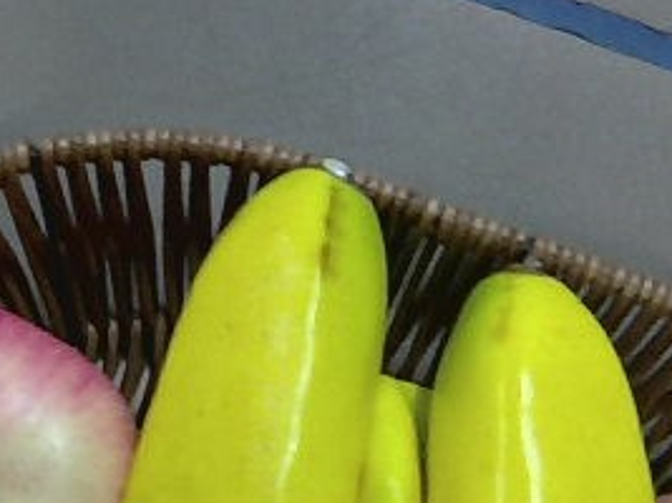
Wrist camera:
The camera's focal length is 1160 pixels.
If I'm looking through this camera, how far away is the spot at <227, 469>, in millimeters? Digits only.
193
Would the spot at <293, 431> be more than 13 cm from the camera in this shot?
Yep
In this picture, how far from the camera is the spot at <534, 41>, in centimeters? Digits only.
31.4
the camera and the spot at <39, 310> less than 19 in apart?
Yep
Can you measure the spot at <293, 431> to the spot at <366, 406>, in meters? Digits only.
0.020
